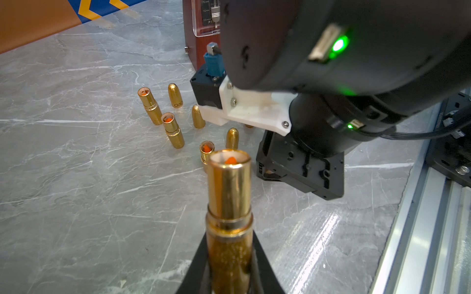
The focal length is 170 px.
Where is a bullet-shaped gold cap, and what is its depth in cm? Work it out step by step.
Location: (174, 92)
Edges: (171, 83), (178, 107)
Size in the image = √((178 − 171)² + (107 − 83)²) = 25 px
Physical size ≈ 3.9 cm
Depth = focal length × physical size ÷ size in the image = 170 × 3.9 ÷ 25 = 26.5 cm
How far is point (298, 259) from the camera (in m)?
0.187
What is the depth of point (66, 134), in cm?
25.3
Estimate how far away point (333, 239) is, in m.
0.198
